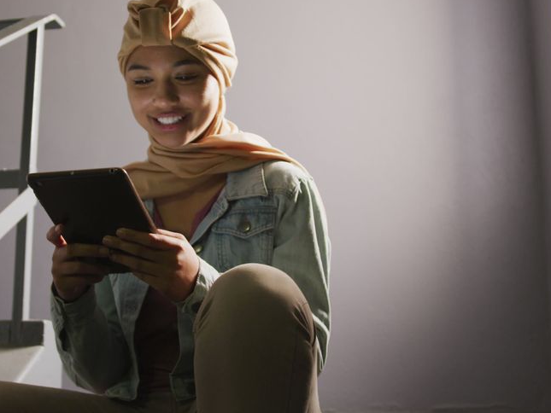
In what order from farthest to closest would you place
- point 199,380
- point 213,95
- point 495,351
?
point 495,351
point 213,95
point 199,380

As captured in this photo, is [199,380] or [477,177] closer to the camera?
[199,380]

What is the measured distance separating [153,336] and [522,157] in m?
1.87

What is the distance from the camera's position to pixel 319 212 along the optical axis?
1.08 meters

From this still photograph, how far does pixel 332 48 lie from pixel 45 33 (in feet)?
4.05

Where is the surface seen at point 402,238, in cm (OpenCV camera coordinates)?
(47, 12, 258)

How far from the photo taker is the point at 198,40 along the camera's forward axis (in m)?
1.17

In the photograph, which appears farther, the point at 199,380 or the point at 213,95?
the point at 213,95

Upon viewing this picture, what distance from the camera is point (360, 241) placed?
260 centimetres

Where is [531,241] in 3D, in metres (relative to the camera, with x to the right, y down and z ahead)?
(0.89, 0.12, 2.49)

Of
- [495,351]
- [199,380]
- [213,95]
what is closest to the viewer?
[199,380]

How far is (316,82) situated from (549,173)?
90cm

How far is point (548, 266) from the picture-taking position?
8.06 ft

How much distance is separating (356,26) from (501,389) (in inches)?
56.4

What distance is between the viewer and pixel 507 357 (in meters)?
2.45

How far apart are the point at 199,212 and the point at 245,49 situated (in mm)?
1710

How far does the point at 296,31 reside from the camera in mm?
2728

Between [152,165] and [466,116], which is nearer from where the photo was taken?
[152,165]

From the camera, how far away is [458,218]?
8.41 feet

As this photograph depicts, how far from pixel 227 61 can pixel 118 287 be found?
441 mm

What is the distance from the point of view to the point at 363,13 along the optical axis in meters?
2.72

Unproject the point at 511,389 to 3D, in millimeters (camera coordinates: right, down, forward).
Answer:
(802, 626, 2437)

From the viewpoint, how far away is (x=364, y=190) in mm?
2617
